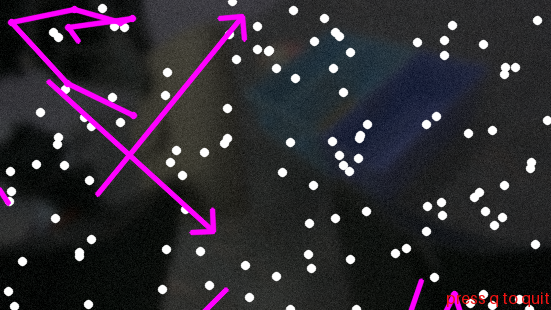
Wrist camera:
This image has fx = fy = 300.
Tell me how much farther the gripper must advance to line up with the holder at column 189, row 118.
1.2 inches.
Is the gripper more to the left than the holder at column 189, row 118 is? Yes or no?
No.
